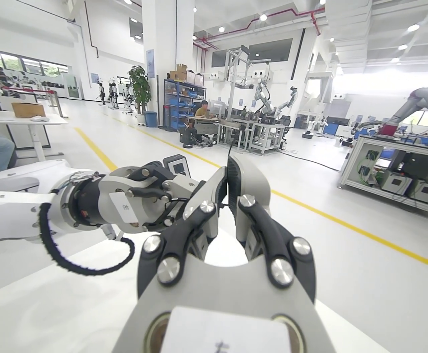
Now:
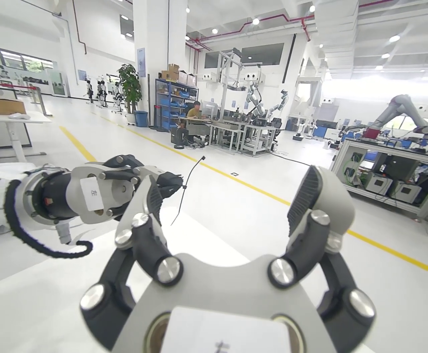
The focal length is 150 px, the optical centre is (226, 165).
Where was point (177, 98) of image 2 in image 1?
[185, 98]
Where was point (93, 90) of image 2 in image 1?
[105, 92]
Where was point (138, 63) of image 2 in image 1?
[147, 65]
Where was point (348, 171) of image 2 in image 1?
[363, 170]
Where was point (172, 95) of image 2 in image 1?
[180, 95]
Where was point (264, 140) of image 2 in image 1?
[273, 139]
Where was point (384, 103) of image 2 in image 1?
[401, 97]
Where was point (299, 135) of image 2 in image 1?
[308, 132]
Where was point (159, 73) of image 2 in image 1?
[168, 73]
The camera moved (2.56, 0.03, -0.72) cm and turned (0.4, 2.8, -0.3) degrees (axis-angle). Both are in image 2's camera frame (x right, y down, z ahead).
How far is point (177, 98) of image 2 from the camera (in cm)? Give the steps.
Same point in image 1: (185, 98)
Lens distortion: small
Corrected for the turn = (185, 98) rotated by (-0.4, -2.8, 0.3) degrees = (178, 98)
Parallax in x = 178 - 177 = 1 px, too small to triangulate
Depth ≈ 480.4 cm
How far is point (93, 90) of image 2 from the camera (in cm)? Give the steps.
Same point in image 1: (105, 92)
Lens distortion: small
Corrected for the turn = (105, 92) rotated by (-0.4, -2.8, 0.3) degrees = (93, 90)
Parallax in x = 93 - 93 = 0 px, too small to triangulate
Depth ≈ 643.8 cm
